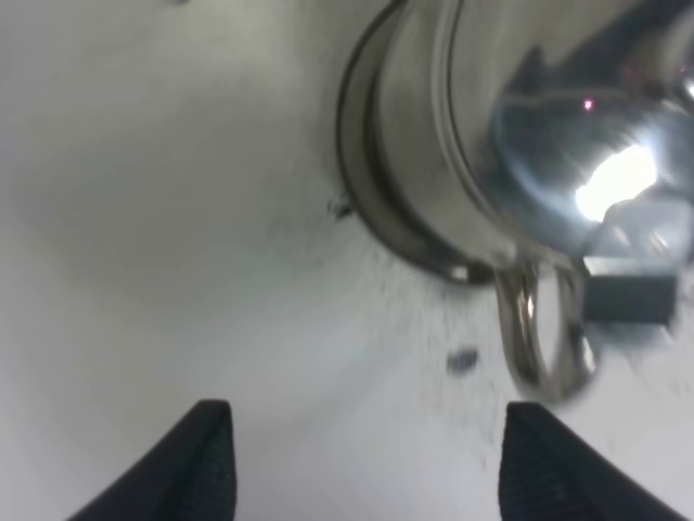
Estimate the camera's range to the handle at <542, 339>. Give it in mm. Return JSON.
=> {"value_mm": 217}
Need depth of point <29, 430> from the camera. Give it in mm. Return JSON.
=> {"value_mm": 204}
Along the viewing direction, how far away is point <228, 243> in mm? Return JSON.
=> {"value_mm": 203}
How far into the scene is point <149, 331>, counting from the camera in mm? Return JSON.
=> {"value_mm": 204}
